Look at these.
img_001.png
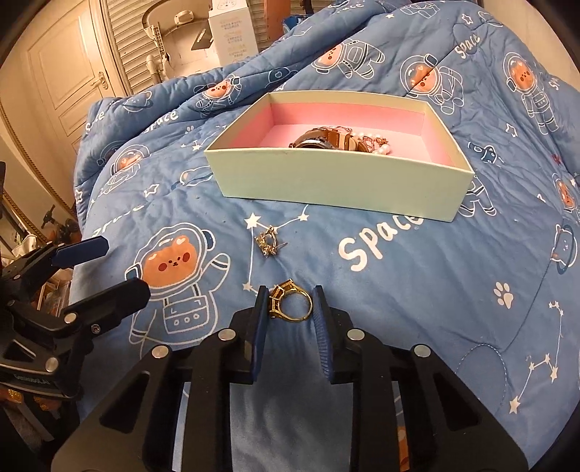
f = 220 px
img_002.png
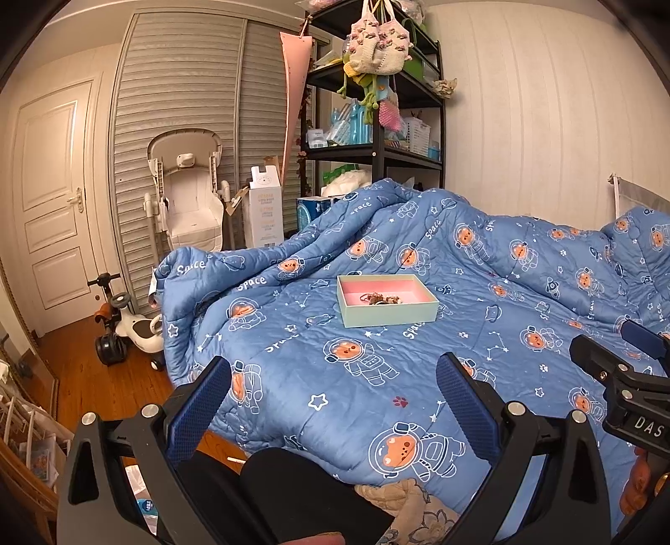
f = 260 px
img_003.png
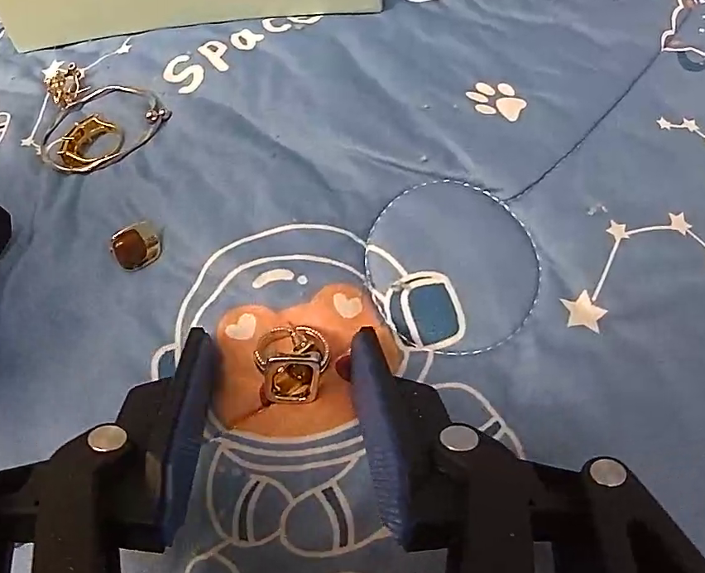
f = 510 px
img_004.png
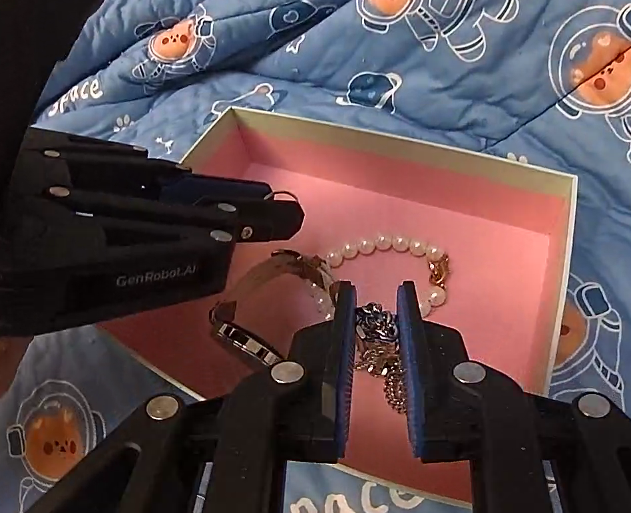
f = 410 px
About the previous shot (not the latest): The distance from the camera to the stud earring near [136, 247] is 14 cm.
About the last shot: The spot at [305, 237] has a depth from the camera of 23 cm.
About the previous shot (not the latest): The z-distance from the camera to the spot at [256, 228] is 14 cm.
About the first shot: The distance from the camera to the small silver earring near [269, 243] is 15 cm.
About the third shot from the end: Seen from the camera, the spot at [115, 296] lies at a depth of 114 cm.
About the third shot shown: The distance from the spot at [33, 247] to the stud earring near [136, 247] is 4 cm.
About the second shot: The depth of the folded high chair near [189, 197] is 133 cm.
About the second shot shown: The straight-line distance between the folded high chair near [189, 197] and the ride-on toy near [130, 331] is 88 cm.
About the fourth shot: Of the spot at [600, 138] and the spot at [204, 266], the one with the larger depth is the spot at [600, 138].
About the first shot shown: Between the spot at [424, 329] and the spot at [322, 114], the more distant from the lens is the spot at [322, 114].
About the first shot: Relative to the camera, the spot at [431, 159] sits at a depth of 19 cm.
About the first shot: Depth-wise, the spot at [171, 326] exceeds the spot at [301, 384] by 2 cm.
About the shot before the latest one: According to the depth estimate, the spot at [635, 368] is 12 cm from the camera.
